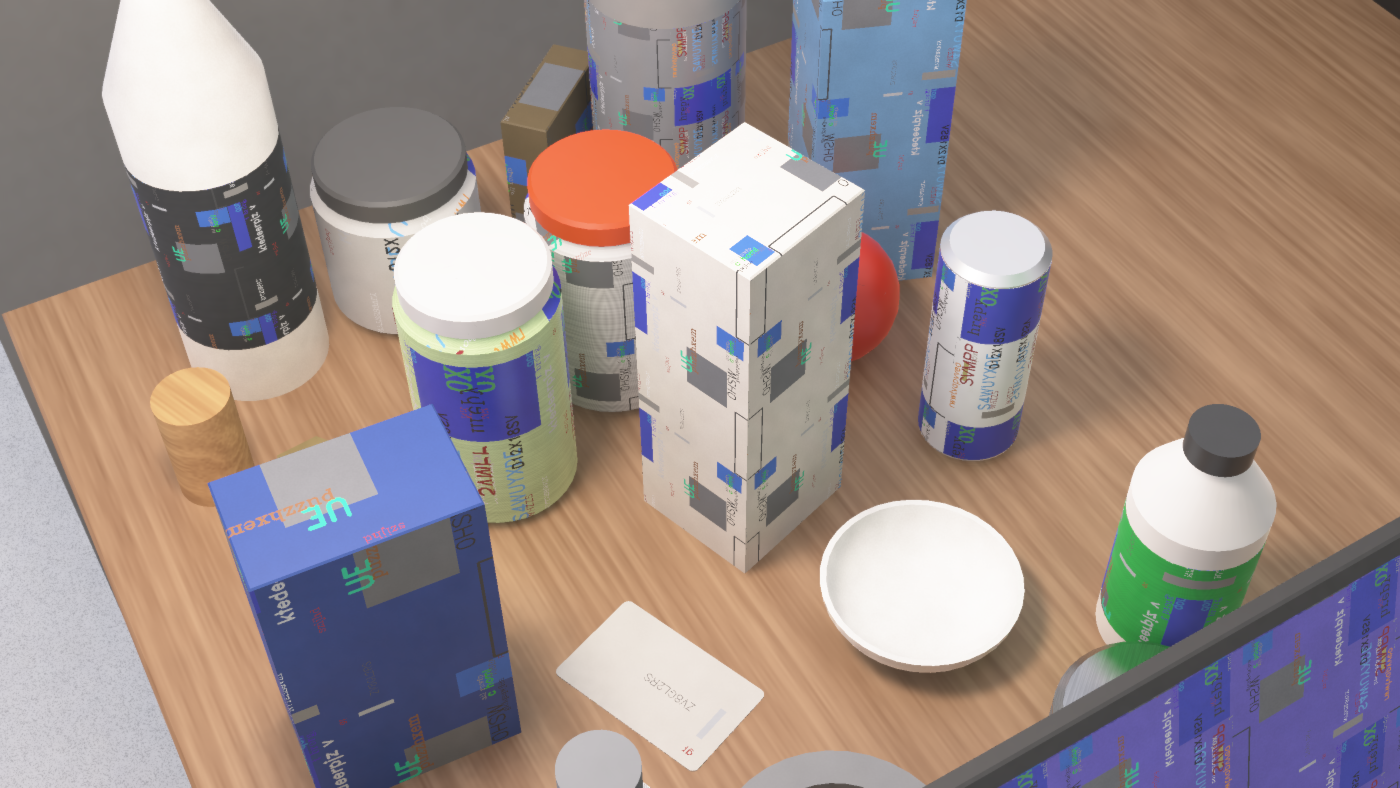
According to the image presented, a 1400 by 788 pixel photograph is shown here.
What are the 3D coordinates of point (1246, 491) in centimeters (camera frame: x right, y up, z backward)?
(23.3, -4.2, -73.8)

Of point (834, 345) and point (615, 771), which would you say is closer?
point (615, 771)

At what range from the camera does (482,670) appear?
0.748m

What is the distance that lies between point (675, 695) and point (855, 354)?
0.219m

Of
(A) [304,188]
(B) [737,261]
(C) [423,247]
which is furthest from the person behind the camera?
(A) [304,188]

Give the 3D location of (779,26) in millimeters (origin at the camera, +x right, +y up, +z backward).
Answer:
(61, 283, -1332)

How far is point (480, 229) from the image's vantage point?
80.7cm

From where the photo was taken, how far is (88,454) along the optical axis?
35.91 inches

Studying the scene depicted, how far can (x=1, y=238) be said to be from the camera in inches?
43.74

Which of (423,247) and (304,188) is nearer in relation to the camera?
(423,247)

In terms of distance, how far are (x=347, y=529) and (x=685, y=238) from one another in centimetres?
18.4

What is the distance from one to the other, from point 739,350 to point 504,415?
0.439ft

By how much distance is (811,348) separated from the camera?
30.79 inches

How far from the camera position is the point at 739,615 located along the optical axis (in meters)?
0.840

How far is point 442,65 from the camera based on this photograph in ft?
3.921

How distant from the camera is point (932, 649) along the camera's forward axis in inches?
32.32

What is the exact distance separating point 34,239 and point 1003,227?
2.132 ft
